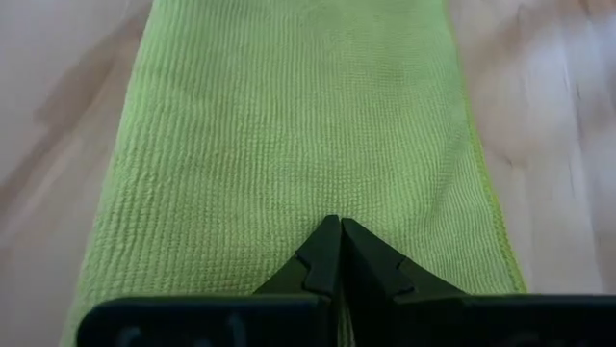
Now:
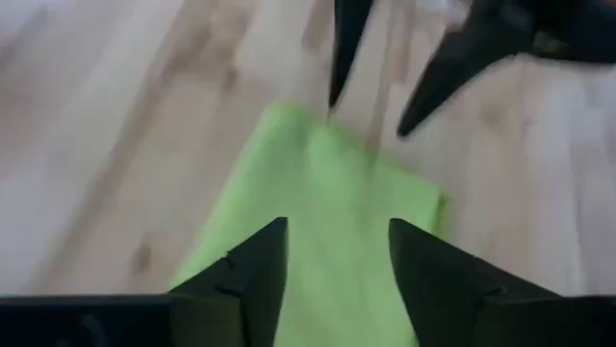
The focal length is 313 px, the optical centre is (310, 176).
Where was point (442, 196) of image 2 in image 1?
out of view
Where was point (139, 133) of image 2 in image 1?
out of view
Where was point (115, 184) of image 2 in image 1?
out of view
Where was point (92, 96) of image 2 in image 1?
out of view
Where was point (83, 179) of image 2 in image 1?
out of view
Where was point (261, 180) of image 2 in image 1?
out of view
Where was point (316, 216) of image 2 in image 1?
out of view
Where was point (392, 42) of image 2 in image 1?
out of view
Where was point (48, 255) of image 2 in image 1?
out of view
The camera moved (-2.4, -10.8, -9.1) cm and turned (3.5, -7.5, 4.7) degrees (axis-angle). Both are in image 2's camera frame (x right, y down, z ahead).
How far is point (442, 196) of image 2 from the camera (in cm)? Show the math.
In image 1: out of view, so can't triangulate
Depth ≈ 23.4 cm
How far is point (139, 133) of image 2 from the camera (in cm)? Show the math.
In image 1: out of view, so can't triangulate
Depth ≈ 20.9 cm
